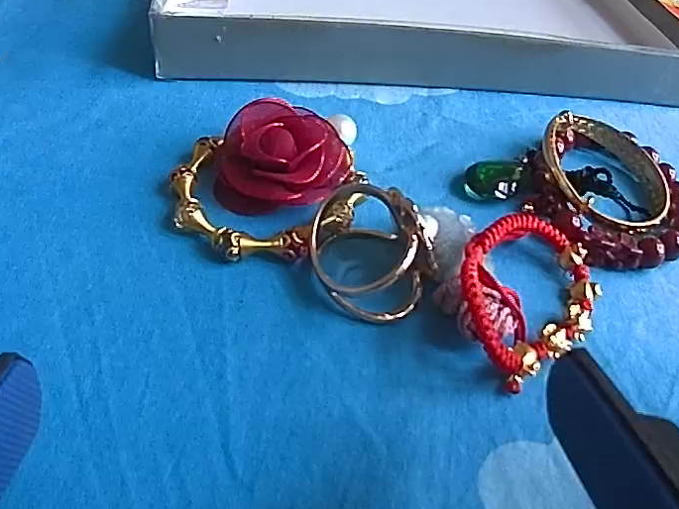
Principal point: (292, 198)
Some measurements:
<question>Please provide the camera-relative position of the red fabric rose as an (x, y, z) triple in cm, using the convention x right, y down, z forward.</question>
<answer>(-0.4, -1.1, 20.7)</answer>
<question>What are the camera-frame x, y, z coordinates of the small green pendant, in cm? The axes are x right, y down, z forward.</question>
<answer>(7.2, -0.2, 22.3)</answer>
